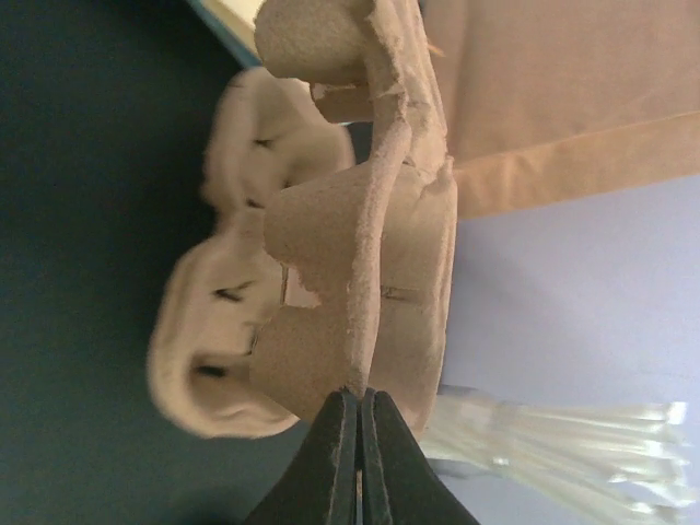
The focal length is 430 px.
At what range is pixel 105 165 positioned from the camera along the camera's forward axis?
229mm

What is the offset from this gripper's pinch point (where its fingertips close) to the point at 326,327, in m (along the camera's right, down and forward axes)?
(-0.008, -0.017, 0.011)

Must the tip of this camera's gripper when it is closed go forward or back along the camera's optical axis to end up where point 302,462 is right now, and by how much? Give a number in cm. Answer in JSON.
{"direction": "back", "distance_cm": 3.2}

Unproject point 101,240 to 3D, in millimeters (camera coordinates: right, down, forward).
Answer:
(-130, -13, 225)

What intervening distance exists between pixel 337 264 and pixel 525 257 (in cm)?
46.8

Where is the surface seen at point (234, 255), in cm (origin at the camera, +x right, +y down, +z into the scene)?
(-6.0, -0.5, 23.2)

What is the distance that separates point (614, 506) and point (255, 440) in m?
0.236

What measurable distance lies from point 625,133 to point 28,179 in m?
0.402

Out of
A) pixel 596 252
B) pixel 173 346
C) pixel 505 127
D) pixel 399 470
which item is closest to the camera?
pixel 399 470

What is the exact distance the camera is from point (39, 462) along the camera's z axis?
19.9 cm

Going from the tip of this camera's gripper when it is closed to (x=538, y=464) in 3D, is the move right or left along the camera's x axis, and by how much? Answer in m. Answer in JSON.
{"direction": "right", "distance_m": 0.134}

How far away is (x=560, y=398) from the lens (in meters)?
0.463

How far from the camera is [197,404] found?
204 millimetres

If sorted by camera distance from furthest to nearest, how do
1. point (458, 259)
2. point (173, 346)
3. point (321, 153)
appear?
point (458, 259) → point (321, 153) → point (173, 346)

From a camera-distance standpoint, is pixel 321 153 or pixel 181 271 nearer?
pixel 181 271

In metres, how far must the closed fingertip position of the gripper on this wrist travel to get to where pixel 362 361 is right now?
0.013

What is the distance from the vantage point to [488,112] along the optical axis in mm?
410

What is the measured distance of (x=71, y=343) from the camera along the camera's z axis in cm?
21.2

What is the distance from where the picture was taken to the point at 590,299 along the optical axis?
464 millimetres

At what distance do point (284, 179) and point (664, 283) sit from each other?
38.8 centimetres

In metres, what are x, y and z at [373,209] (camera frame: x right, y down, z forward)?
(0.006, -0.012, 0.098)

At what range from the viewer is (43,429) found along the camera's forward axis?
7.89 inches

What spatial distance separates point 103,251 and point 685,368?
0.494 meters

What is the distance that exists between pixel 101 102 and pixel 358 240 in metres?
0.206

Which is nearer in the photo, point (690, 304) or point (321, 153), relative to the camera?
point (321, 153)

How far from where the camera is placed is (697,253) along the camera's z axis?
41.2 cm
